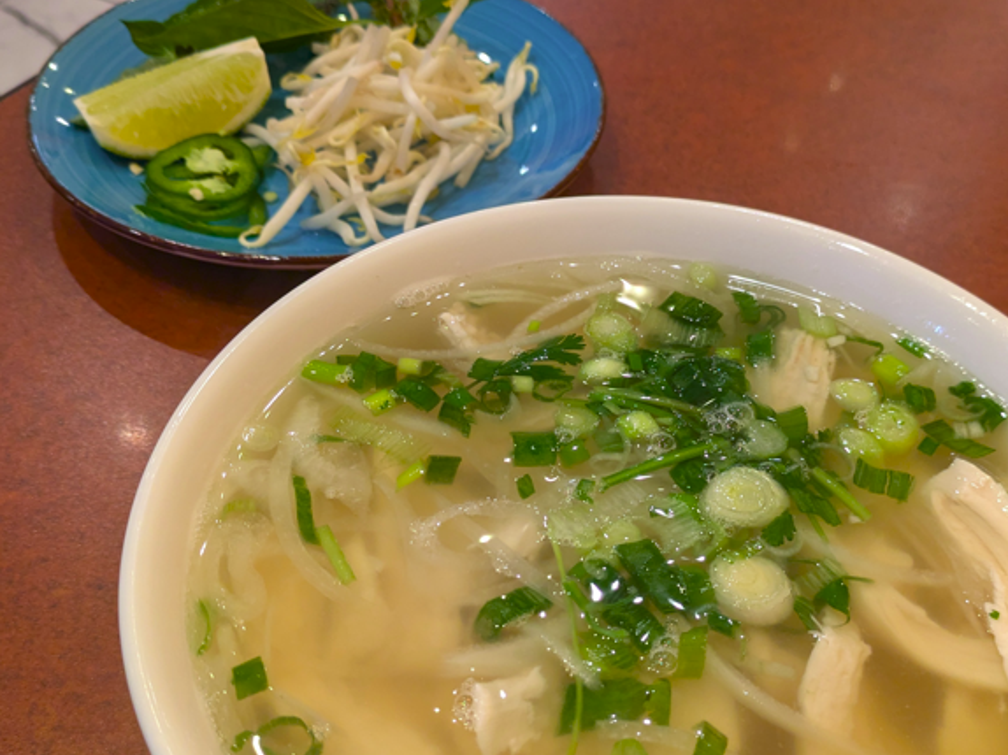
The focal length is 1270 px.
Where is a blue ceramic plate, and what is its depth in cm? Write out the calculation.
Position in the image: (497, 181)
Edge pixels: (34, 139), (603, 102)
Size in pixels = √((603 - 34)² + (139 - 102)²) = 570 px
Actual size ≈ 16.8 cm
Depth = focal length × actual size / size in pixels = 1270 × 16.8 / 570 = 37.4 cm
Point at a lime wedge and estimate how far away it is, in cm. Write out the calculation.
Position in the image: (180, 100)
Edge pixels: (90, 129), (267, 71)
Size in pixels = √((267 - 90)² + (129 - 71)²) = 186 px
Actual size ≈ 5.4 cm
Depth = focal length × actual size / size in pixels = 1270 × 5.4 / 186 = 36.9 cm
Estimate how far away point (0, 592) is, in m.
0.280
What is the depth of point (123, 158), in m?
0.363
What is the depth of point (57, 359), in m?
0.326
